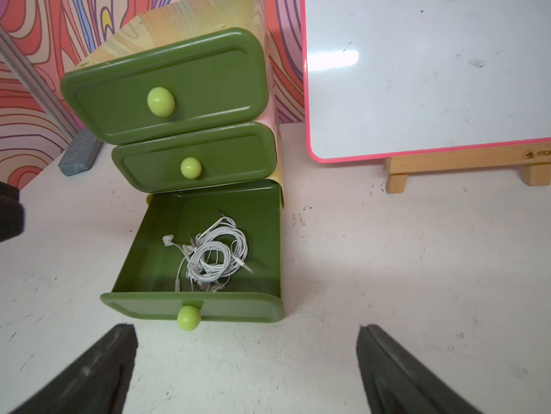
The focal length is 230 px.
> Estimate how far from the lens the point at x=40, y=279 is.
13.2 in
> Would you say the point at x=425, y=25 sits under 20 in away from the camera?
Yes
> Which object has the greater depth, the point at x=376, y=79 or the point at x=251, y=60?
The point at x=376, y=79
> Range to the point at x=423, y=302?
10.1 in
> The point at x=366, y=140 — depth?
12.7 in
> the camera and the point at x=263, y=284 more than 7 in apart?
Yes
